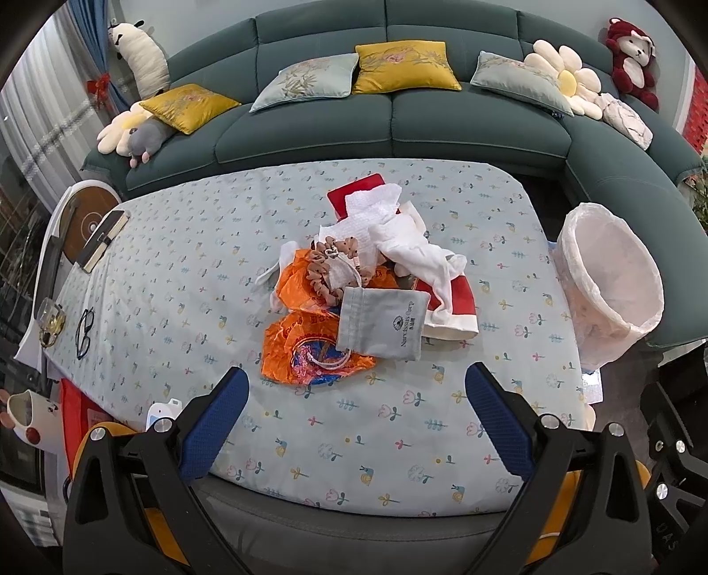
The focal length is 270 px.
3D distance between pixel column 407, row 198 and pixel column 374, row 364 - 28.6 centimetres
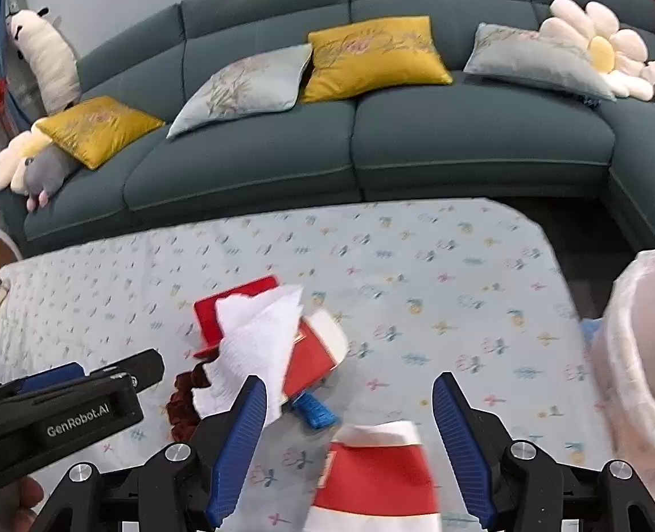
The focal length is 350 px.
3D distance between pixel column 509, row 304 and pixel column 193, row 44 - 151.8 centimetres
